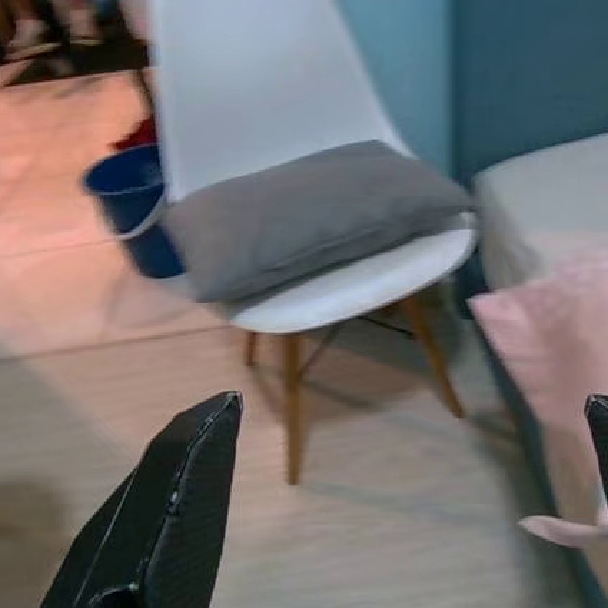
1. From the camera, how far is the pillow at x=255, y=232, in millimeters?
Roughly 799 millimeters.
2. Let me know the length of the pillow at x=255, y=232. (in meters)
Looks like 0.385 meters.
